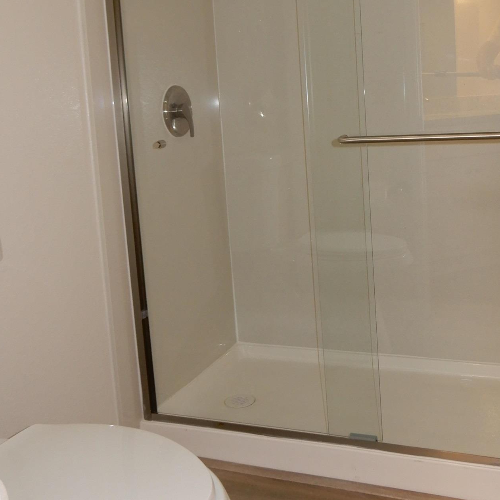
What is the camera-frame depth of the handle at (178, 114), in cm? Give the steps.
Edge pixels: (174, 85), (180, 137)
Actual size parallel to the image plane ≈ 18.7 cm
Size in pixels = √((180 - 174)² + (137 - 85)²) = 52 px
Focal length ≈ 630 px
Depth = focal length × actual size / size in pixels = 630 × 18.7 / 52 = 226.6 cm
